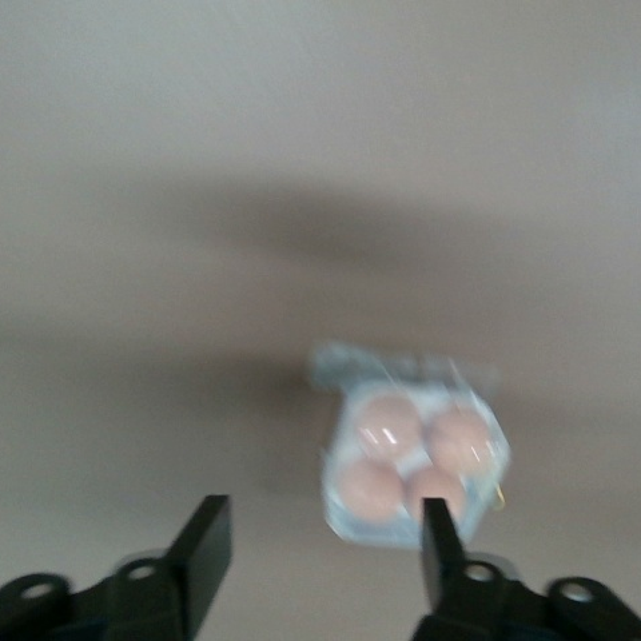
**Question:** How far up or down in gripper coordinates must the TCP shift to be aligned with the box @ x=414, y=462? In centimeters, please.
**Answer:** down by 4.1 cm

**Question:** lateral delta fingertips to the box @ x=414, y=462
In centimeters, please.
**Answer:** right by 4.7 cm

